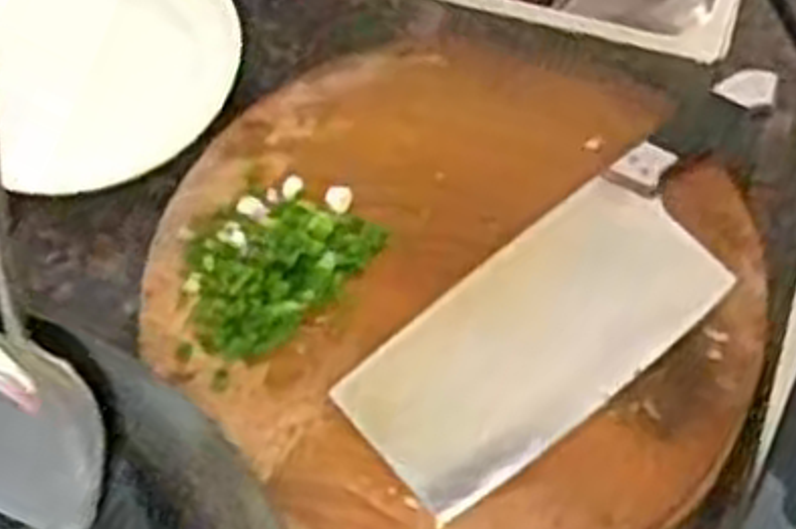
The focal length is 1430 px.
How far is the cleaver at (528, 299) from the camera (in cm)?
79.7
